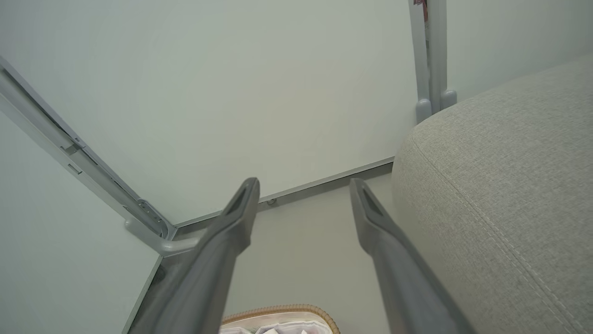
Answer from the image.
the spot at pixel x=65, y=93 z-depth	56.3 centimeters.
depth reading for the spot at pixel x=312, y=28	50.6 centimeters.
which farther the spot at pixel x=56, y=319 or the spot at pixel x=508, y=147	The spot at pixel x=56, y=319.
